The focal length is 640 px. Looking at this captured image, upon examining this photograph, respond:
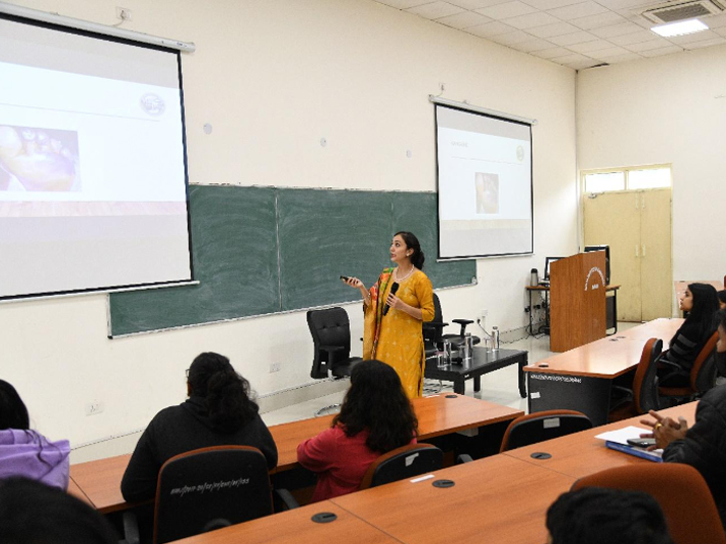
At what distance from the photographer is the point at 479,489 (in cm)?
204

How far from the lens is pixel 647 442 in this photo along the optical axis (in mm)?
2347

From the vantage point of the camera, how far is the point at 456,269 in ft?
24.7

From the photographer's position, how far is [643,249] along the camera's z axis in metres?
9.33

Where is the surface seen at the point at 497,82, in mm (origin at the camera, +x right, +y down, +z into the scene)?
(1730, -2440, 8146)

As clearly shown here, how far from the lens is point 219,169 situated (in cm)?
512

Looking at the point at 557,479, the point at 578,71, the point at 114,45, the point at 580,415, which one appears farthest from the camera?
the point at 578,71

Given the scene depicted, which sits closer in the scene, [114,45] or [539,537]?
[539,537]

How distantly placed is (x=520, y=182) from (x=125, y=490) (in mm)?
7307

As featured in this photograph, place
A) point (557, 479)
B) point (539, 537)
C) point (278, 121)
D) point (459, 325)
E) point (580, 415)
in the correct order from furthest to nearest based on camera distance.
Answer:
point (459, 325) → point (278, 121) → point (580, 415) → point (557, 479) → point (539, 537)

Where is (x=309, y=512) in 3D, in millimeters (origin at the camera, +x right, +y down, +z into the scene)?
(-159, 720, 1911)

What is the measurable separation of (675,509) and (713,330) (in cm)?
305

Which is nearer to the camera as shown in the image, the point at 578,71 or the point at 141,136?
the point at 141,136

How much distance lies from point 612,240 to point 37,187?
8.08 m

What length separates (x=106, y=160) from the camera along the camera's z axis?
175 inches

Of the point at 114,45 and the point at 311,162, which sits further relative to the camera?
the point at 311,162

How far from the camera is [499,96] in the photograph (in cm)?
816

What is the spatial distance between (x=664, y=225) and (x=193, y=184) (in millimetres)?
7049

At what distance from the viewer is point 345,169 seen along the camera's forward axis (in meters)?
6.14

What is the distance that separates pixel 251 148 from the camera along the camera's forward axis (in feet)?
17.6

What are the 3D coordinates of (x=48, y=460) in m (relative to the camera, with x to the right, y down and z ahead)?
(-0.96, 0.58, 1.97)

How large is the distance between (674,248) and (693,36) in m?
2.87

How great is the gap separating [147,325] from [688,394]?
150 inches
